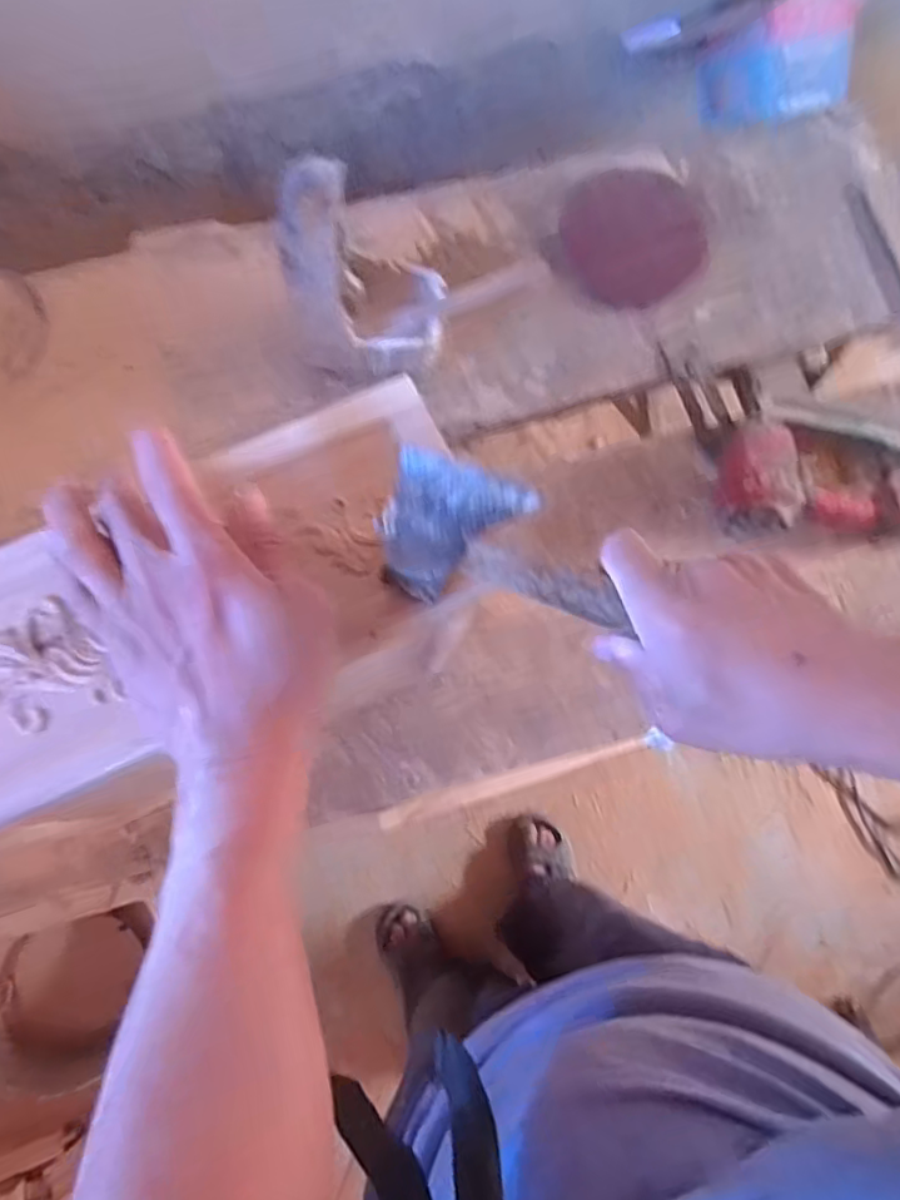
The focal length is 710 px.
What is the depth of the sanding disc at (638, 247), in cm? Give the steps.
Edges: (547, 246), (709, 246)
True size: about 18.5 cm
Size in the image = 709 - 547 = 162 px
Depth = focal length * true size / size in the image = 710 * 18.5 / 162 = 81.1 cm
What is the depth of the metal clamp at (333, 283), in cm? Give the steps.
Edges: (321, 155), (384, 378)
True size: about 22.1 cm
Size in the image = sqrt((384 - 321)^2 + (378 - 155)^2) = 232 px
Depth = focal length * true size / size in the image = 710 * 22.1 / 232 = 67.6 cm
